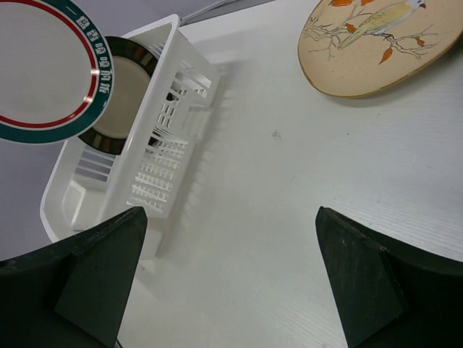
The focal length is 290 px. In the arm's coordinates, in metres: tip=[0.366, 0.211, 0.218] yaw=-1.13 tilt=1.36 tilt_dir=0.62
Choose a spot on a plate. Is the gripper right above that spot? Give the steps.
Plate: at (56, 61)
Going straight down, the gripper lands at: (363, 258)
Offset right in the image ≈ -0.271 m
Offset up in the image ≈ 0.257 m
Image right, in the arm's axes = (cos(yaw), sin(yaw)) = (cos(-1.13), sin(-1.13)) = (0.427, -0.904)
Image up, in the arm's axes = (-sin(yaw), cos(yaw)) = (0.904, 0.427)
Move = offset right * image right + offset up * image up = -0.271 * (0.427, -0.904) + 0.257 * (0.904, 0.427) = (0.117, 0.355) m
Goal = tip + move = (0.366, 0.211) + (0.117, 0.355) = (0.483, 0.566) m
Length of the move = sqrt(0.117^2 + 0.355^2) = 0.374 m
Lined up (within 0.02 m)? 0.374 >= 0.02, so no
